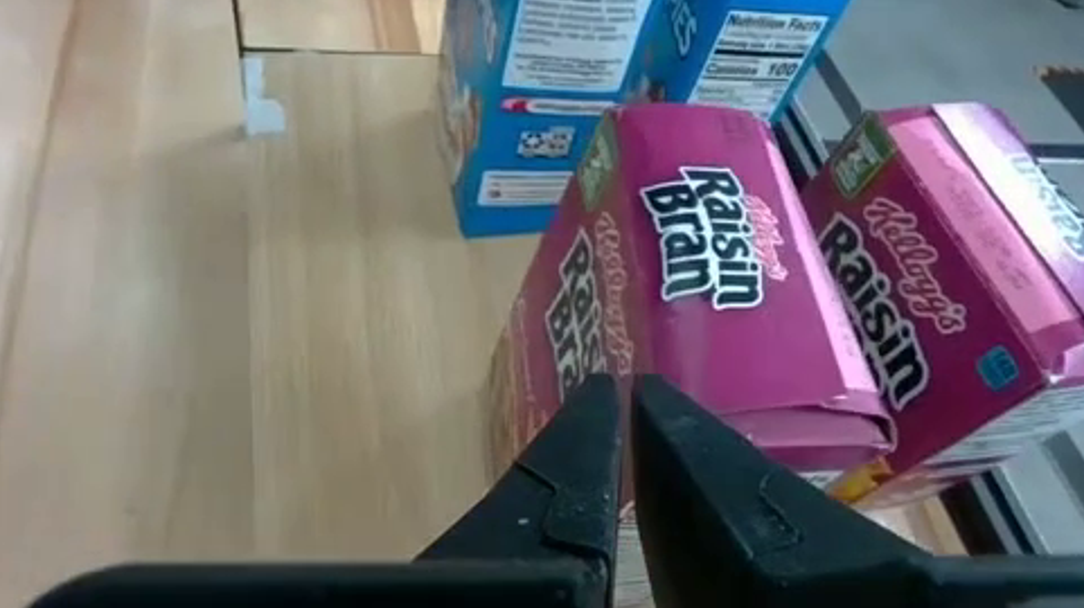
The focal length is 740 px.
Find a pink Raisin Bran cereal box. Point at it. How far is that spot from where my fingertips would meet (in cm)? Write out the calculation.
Where the fingertips would meet: at (638, 411), depth ≈ 10.9 cm
Pink Raisin Bran cereal box: at (1015, 329), depth ≈ 14.0 cm
Ahead = object depth − fingertip depth = 14.0 − 10.9 = 3.1 cm
Right of the fingertips ≈ 7.5 cm
Down from the fingertips ≈ -1.0 cm
Straight-line distance = √(ahead² + right² + down²) = √(3.1² + 7.5² + (-1.0)²) = 8.2 cm
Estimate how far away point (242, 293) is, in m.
0.29
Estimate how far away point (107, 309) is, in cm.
27.1
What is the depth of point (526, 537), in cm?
6.1
